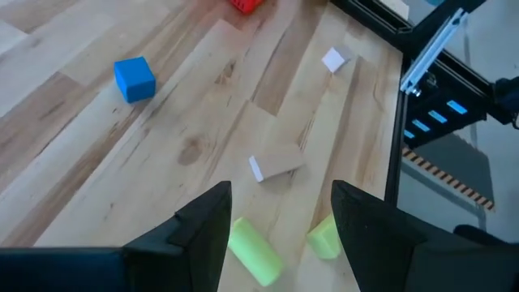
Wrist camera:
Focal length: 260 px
Would a ruler show the tan bar as wider than 10 mm? True or false? true
what depth is the light green cylinder at
Tell me briefly. About 242 mm from the camera.
Ranking the tan bar and the small tan cube by distance from the camera, which comes out farther? Answer in a sentence. The small tan cube is farther.
How far from the camera would you say the green arch is? Tell me briefly. 268 mm.
